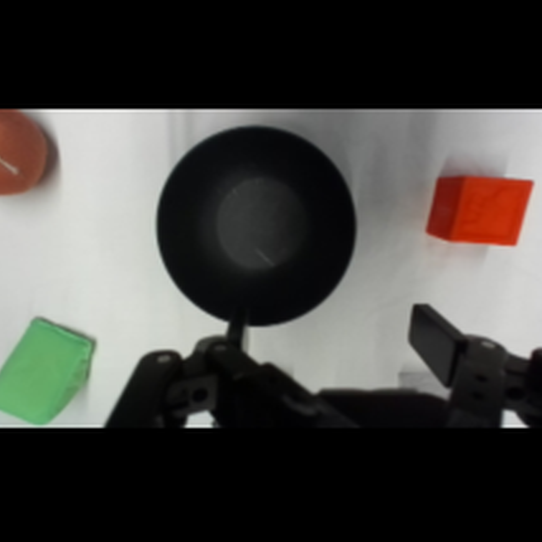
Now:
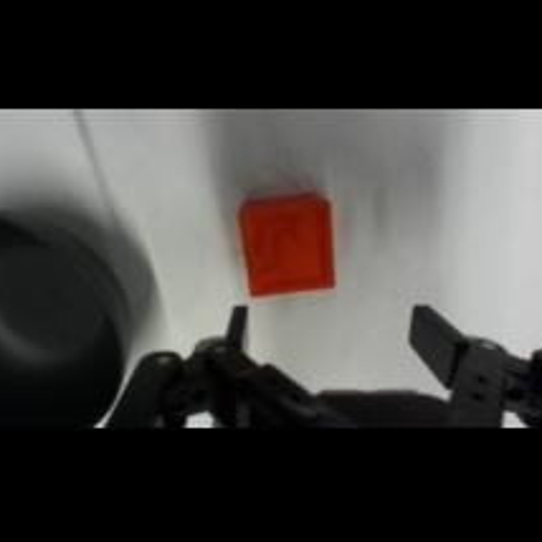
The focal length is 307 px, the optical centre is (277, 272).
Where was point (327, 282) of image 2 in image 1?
[511, 241]
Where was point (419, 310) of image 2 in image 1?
on the gripper
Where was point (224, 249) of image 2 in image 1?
[408, 212]
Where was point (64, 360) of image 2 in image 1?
[255, 275]
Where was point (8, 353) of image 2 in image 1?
[218, 260]
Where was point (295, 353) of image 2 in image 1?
[435, 308]
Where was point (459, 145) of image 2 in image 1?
out of view
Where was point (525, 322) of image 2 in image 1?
out of view
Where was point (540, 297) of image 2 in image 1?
out of view
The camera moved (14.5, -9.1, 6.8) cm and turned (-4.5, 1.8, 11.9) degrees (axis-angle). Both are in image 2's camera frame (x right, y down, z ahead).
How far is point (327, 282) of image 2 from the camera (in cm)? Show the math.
Same point in image 1: (511, 241)
Lens distortion: small
With the camera's turn undone = (511, 241) rotated by (4.5, -1.8, -11.9) degrees = (486, 171)
Parallax in x = 486 − 327 = 159 px
Pixels from centre = 486 − 277 = 209 px
Depth = (focal length × move right − pixels from centre × move ahead) ÷ parallax = (307 × 14.5 − 209 × 6.8) ÷ 159 = (4451.5 − 1421.2) ÷ 159 = 3030.3 ÷ 159 = 19.1 cm
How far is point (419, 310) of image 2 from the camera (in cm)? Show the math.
Same point in image 1: it moves with the camera, so can't triangulate
Estimated depth ≈ 14.1 cm
